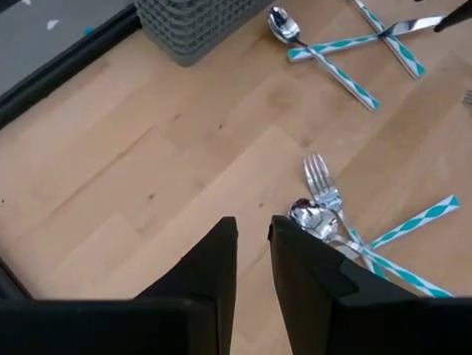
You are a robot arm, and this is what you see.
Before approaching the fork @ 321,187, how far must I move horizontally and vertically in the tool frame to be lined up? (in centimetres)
right by 9.4 cm, down by 7.6 cm
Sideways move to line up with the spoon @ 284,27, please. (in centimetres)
right by 6.2 cm
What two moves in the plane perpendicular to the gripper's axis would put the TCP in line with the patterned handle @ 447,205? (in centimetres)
right by 23.2 cm, down by 9.4 cm
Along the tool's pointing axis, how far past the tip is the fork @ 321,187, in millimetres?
approx. 234 mm
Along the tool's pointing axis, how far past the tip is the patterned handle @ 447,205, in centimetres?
approx. 22.5 cm
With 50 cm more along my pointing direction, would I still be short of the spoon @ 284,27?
nope
